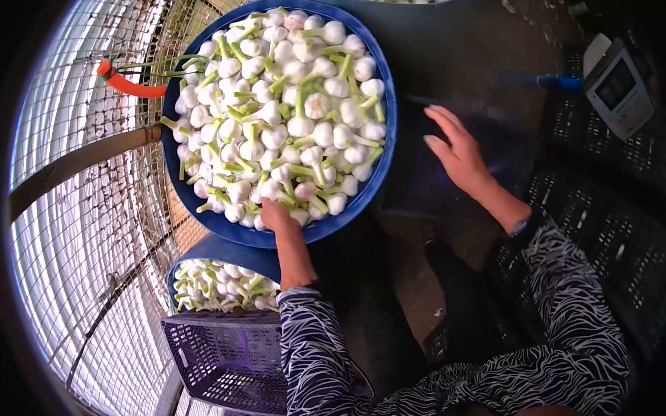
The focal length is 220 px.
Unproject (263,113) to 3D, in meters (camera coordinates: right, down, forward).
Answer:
(-0.155, -0.205, 0.439)

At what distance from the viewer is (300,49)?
1.247ft

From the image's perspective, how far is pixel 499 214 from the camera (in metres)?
0.26

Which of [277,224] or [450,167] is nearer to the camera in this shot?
[450,167]

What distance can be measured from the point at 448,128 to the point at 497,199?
0.13 metres

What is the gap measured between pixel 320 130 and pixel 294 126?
5.7 cm

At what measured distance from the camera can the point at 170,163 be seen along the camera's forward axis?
46.9cm

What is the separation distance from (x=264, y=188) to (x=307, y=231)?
0.15 m

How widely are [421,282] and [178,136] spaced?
1.15 m

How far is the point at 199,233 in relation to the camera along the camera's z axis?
29.85 inches

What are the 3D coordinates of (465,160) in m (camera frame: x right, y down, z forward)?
(0.184, -0.067, 0.267)

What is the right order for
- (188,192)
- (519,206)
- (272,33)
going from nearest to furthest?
(519,206) → (272,33) → (188,192)

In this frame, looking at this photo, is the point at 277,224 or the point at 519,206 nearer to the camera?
the point at 519,206

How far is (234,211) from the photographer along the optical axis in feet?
1.75

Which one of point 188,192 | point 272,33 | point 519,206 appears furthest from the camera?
point 188,192

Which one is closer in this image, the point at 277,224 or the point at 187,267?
the point at 277,224

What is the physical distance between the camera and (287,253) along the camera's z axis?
37.8 centimetres

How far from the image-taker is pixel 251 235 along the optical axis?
58.0 centimetres

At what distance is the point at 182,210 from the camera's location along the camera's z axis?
61.2 centimetres

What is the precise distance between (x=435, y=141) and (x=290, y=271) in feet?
1.01

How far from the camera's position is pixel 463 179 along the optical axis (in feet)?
0.91

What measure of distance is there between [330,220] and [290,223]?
0.14 meters

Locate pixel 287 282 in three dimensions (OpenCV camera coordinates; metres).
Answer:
(-0.075, 0.121, 0.345)
